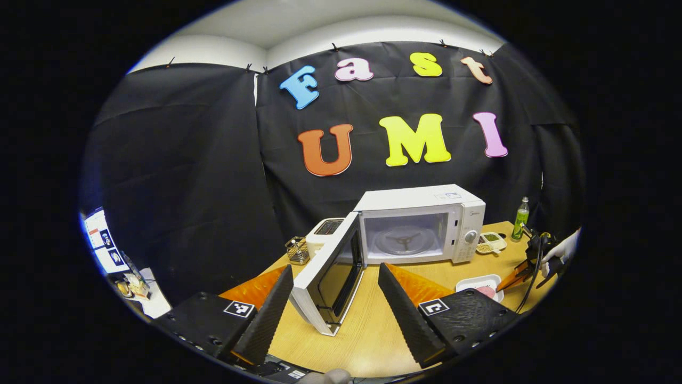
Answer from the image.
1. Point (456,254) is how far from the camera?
approx. 40.4 centimeters
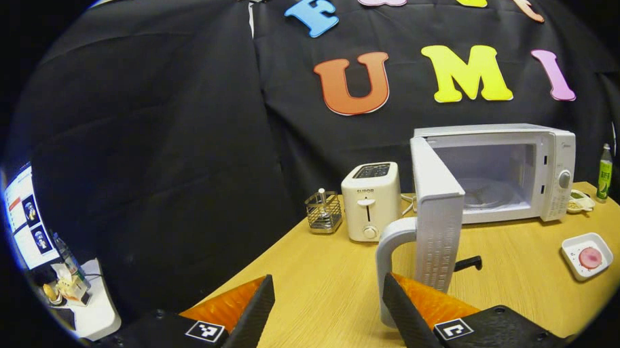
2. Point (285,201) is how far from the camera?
approx. 88.8 centimeters
